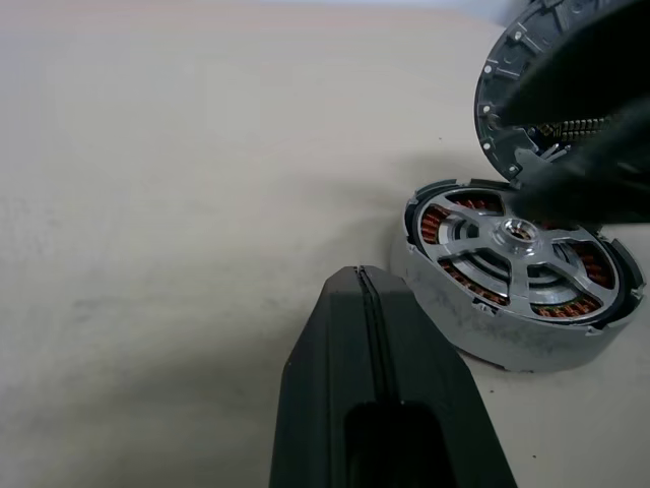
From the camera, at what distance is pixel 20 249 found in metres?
0.154

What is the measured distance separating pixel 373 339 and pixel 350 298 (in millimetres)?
10

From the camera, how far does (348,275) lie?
3.53 inches

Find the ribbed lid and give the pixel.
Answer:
(509, 87)

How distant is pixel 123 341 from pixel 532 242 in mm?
150

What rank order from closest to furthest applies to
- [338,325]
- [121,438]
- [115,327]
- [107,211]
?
1. [338,325]
2. [121,438]
3. [115,327]
4. [107,211]

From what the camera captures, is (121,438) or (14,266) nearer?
(121,438)

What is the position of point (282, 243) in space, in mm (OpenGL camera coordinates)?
(-19, 1, -177)

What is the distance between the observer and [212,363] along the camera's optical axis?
0.131 metres

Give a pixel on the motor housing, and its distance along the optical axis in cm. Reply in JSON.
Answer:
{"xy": [519, 270], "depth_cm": 14.1}

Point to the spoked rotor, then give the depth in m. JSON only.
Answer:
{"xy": [511, 235], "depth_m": 0.149}

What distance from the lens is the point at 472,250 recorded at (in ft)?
0.482

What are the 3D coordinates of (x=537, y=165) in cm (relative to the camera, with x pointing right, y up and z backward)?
(8.8, 3.3, -16.5)

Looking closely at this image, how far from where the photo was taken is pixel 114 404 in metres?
0.117

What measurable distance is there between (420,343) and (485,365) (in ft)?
0.301

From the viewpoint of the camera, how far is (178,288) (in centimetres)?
15.3

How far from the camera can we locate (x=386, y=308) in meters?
0.072

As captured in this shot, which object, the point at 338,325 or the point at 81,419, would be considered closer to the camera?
the point at 338,325

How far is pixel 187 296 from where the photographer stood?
0.494ft

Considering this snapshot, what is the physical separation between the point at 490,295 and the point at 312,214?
90 millimetres
